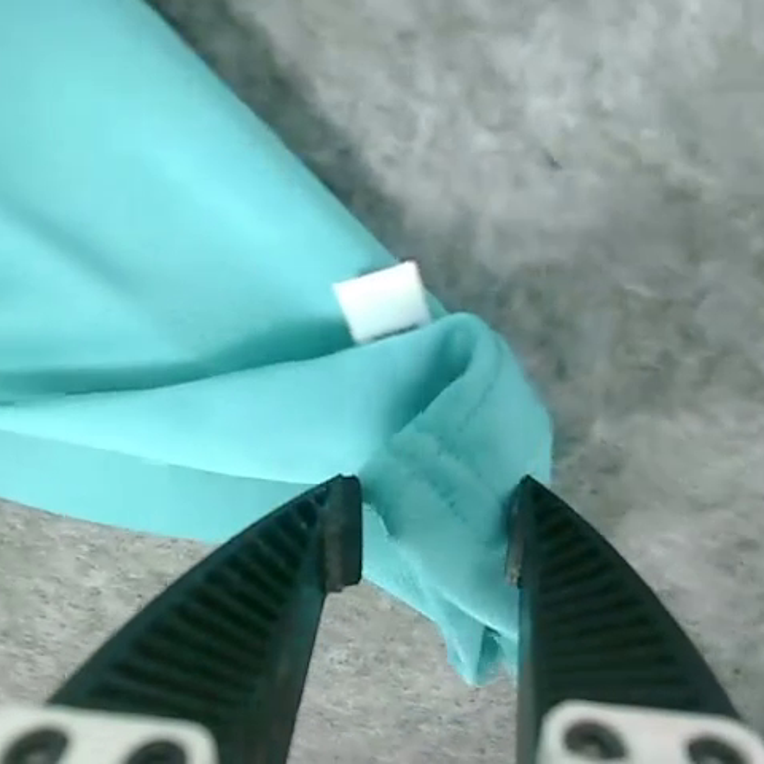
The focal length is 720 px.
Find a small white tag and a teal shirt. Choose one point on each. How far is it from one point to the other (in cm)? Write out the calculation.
Small white tag: pixel (381, 300), depth ≈ 12.5 cm
Teal shirt: pixel (126, 287), depth ≈ 12.6 cm
Difference across the image ≈ 4.5 cm
Depth difference = 12.6 − 12.5 = 0.1 cm
Straight-line distance = √(difference across the image² + depth difference²) = √(4.5² + 0.1²) = 4.5 cm
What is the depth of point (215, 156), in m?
0.113
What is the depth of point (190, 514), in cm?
15.4
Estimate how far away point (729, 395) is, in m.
0.142
